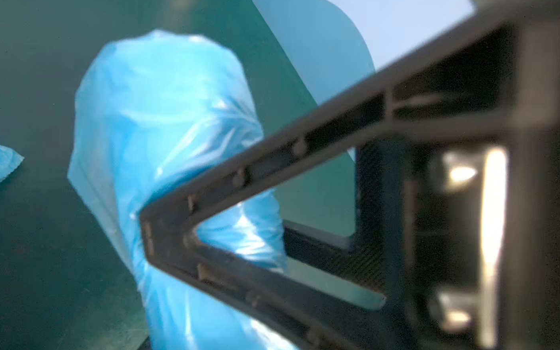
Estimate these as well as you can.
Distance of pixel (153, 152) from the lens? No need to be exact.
6 cm

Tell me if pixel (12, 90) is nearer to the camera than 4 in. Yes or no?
no

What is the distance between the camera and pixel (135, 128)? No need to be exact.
6 cm

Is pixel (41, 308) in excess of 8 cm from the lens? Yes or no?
yes

